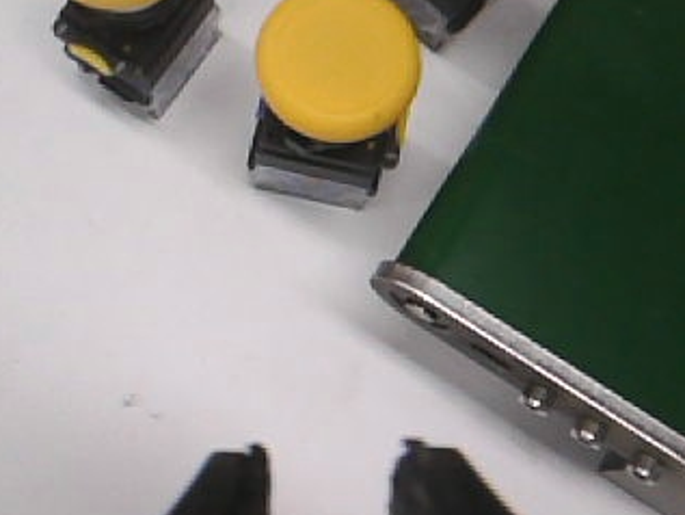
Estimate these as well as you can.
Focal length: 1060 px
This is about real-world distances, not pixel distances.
Straight-line distance, pixel (487, 33) to pixel (180, 113): 4 inches.
Pixel (396, 431) has a depth from the camera of 12 inches.
Ranking pixel (93, 187) and pixel (476, 342) by depth, the farther comes out as pixel (93, 187).
In terms of distance to the camera, between pixel (348, 137) and pixel (487, 33) the larger belongs to pixel (487, 33).
Measured from the camera, pixel (180, 113) is 12 inches away.
Pixel (679, 130) is at a depth of 10 inches.
